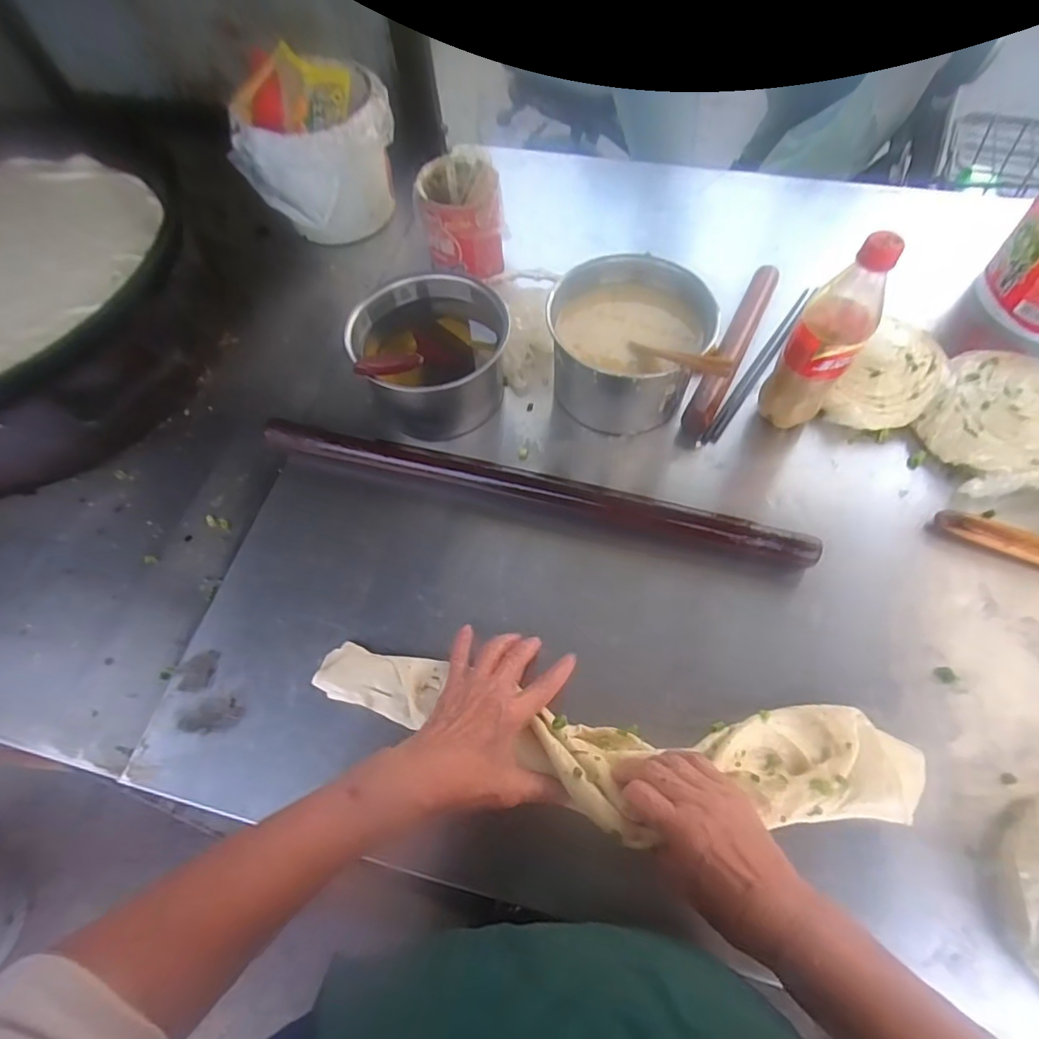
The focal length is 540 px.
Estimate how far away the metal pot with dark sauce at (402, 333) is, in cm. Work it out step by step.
Endpoints: (426, 273), (426, 441)
Real size ≈ 19.0 cm
Size in pixels = 441 - 273 = 168 px
Depth = focal length · real size / size in pixels = 540 · 19.0 / 168 = 61.1 cm
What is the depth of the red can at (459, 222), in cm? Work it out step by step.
Endpoints: (468, 147), (481, 281)
Real size ≈ 17.6 cm
Size in pixels = √((481 - 468)² + (281 - 147)²) = 135 px
Depth = focal length · real size / size in pixels = 540 · 17.6 / 135 = 70.4 cm
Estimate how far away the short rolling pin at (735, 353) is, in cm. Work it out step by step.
Endpoints: (774, 267), (686, 440)
Real size ≈ 23.7 cm
Size in pixels = √((774 - 686)² + (440 - 267)²) = 194 px
Depth = focal length · real size / size in pixels = 540 · 23.7 / 194 = 66.0 cm
